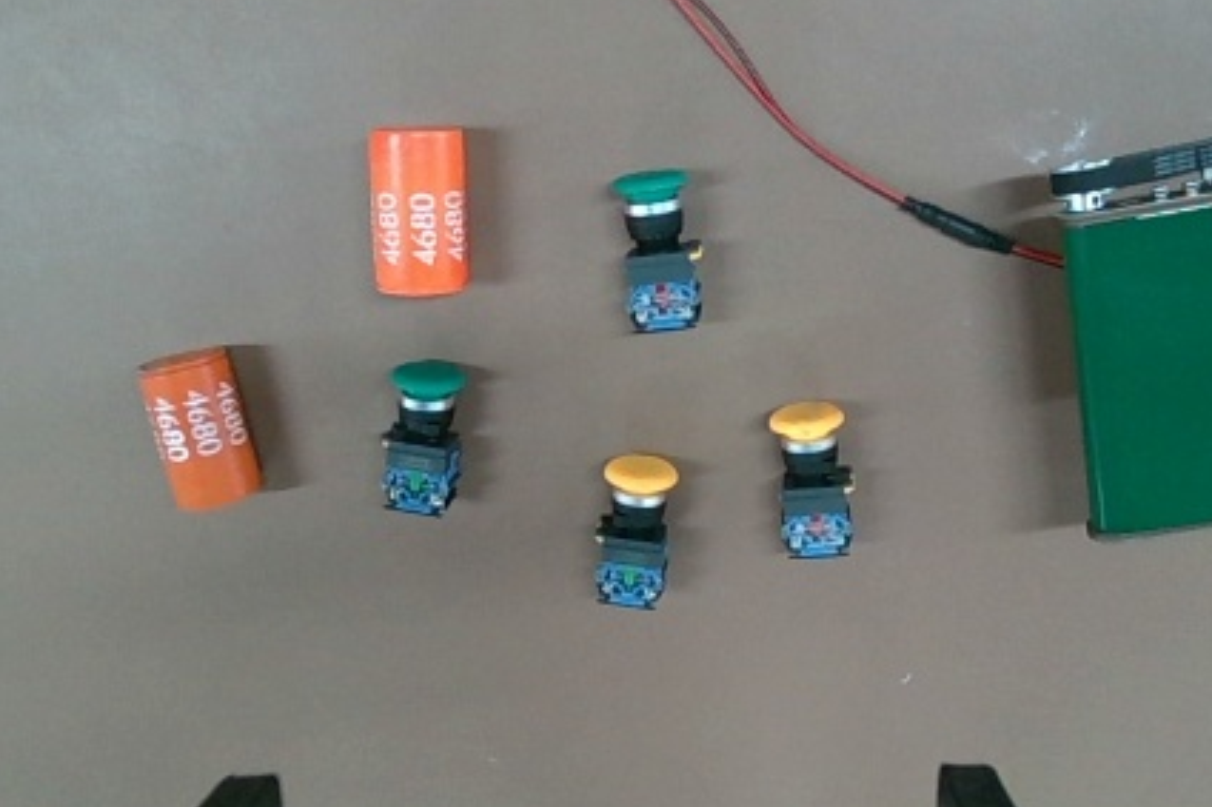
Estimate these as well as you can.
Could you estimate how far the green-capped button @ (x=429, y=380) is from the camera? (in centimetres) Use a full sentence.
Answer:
Looking through the camera, the green-capped button @ (x=429, y=380) is about 57.8 centimetres away.
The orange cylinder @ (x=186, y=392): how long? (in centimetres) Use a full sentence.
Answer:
In real life, the orange cylinder @ (x=186, y=392) is about 8.1 centimetres long.
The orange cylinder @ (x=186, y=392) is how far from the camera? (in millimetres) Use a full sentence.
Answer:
The orange cylinder @ (x=186, y=392) appears at a camera distance of 574 millimetres.
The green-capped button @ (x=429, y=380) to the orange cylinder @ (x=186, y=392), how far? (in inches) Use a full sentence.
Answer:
As the crow flies, the green-capped button @ (x=429, y=380) to the orange cylinder @ (x=186, y=392) is 5.0 inches.
